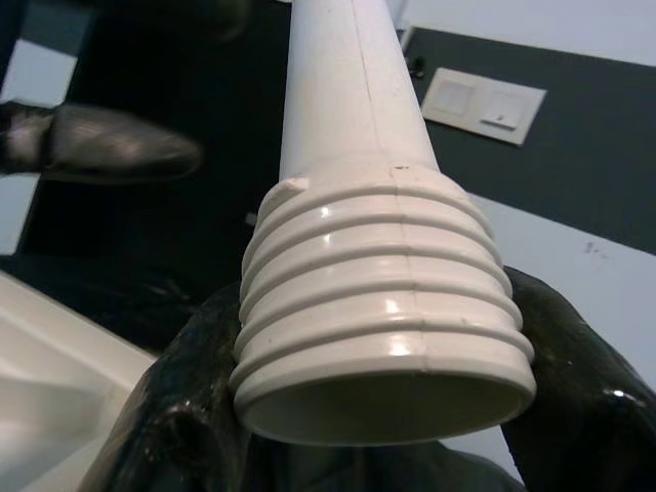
Query: Which sits further from the lens, the spot at pixel (388, 323) or the spot at pixel (528, 98)?
Result: The spot at pixel (528, 98).
Query: Distance of the spot at pixel (531, 468) from the lens (centimeters)? Say it as you would aloud.
Result: Seven centimetres.
Query: What's the depth to the spot at pixel (245, 335) (centimeters)? Say it as you would aloud.
Result: Six centimetres.
Query: quick q: the spot at pixel (535, 354) under 10 centimetres from the cam? Reply YES or NO.
Result: YES.
Query: Could you estimate how far the spot at pixel (431, 414) is from the camera (centimeters)? Say it as you would aloud.
Result: Seven centimetres.
Query: depth from camera for the spot at pixel (159, 388)
In centimeters, please. Say it as you would aloud.
Result: Six centimetres.
Query: Taking depth into account, what's the distance between the spot at pixel (431, 414) and the spot at pixel (245, 335) (centimeters)? Say it as you would aloud.
Result: Four centimetres.
Query: Estimate how far the spot at pixel (535, 354) lies from the spot at pixel (528, 98) in the physical scene. In centimeters, please. Say it as you would aloud.
Result: Sixty-two centimetres.
